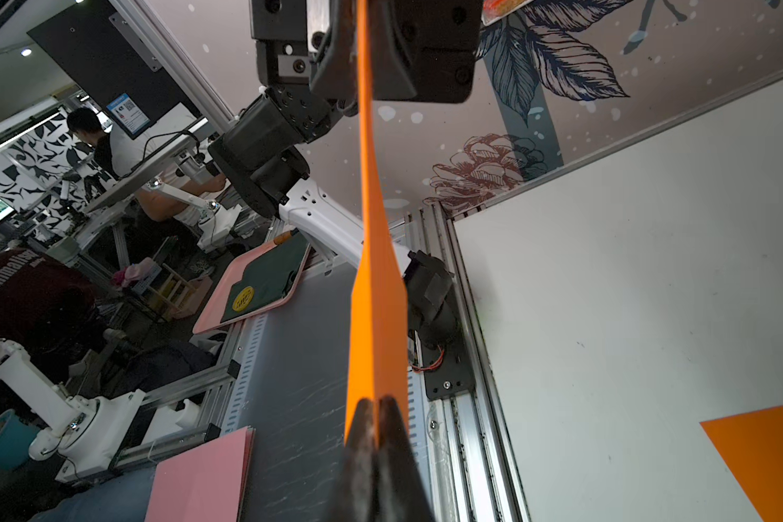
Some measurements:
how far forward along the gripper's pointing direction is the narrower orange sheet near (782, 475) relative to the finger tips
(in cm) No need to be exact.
12 cm
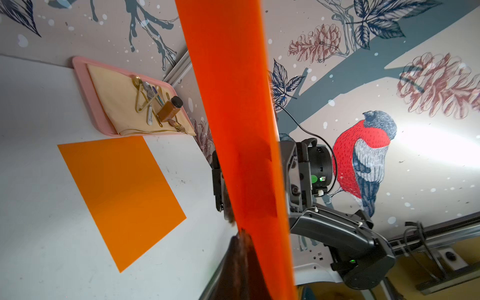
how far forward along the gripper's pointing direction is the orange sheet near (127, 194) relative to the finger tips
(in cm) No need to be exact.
27 cm
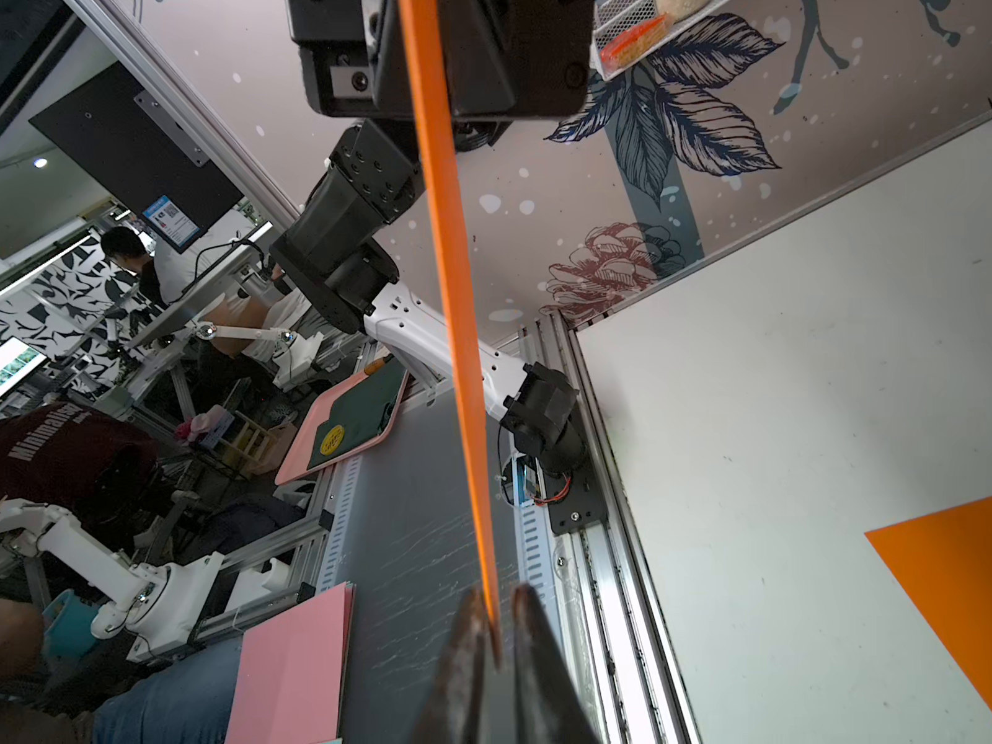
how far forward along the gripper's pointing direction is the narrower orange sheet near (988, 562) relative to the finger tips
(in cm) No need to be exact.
16 cm
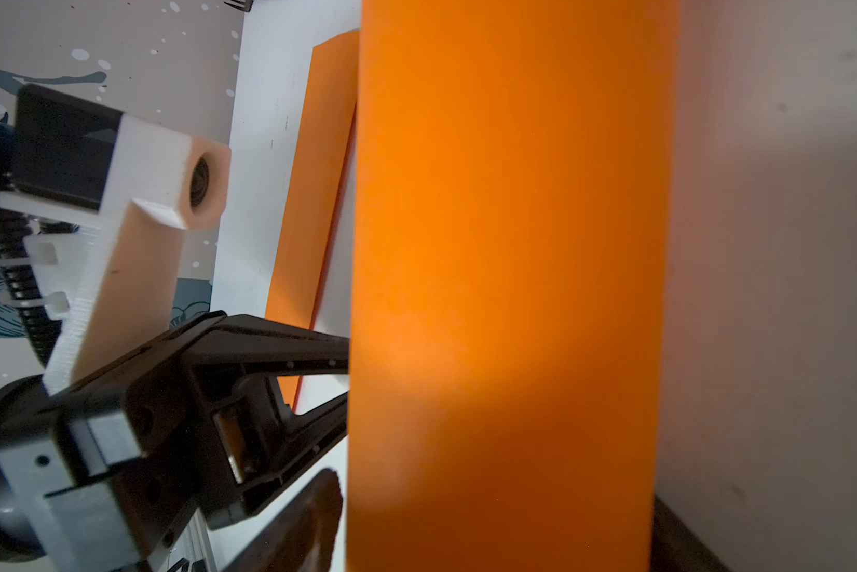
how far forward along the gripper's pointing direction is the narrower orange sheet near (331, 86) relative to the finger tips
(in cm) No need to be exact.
21 cm
